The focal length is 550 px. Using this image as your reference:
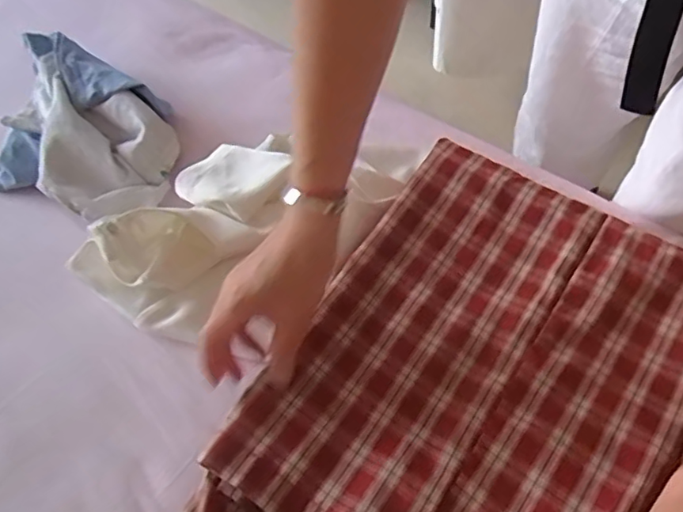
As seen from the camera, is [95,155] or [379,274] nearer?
[379,274]

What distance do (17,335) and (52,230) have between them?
0.115 metres

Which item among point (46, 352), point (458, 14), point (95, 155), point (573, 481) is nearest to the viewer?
point (573, 481)

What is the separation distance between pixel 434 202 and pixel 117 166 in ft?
1.065

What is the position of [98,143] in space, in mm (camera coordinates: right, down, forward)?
(-251, -118, 605)

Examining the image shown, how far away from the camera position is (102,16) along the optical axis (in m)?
0.782

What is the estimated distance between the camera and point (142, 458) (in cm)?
46.4

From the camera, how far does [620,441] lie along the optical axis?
0.404m

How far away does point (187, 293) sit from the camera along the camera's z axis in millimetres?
529

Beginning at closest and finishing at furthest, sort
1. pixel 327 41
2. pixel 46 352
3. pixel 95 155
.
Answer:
pixel 327 41 < pixel 46 352 < pixel 95 155

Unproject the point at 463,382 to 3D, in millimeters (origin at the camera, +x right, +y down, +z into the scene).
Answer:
(103, 106, 454)

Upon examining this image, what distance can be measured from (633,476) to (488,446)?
106 mm

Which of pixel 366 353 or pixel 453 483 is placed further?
pixel 366 353

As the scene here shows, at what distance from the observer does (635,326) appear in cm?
46.1

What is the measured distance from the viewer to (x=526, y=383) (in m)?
0.441

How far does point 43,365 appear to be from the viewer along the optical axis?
0.504 m

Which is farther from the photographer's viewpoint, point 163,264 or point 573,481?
point 163,264

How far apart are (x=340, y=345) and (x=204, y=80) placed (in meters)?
0.412

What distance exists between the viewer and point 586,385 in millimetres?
434

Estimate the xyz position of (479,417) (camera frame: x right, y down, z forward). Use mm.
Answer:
(111, 129, 430)

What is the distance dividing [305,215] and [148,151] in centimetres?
28.6

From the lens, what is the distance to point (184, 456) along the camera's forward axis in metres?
0.463

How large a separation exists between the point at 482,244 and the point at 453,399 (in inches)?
6.12
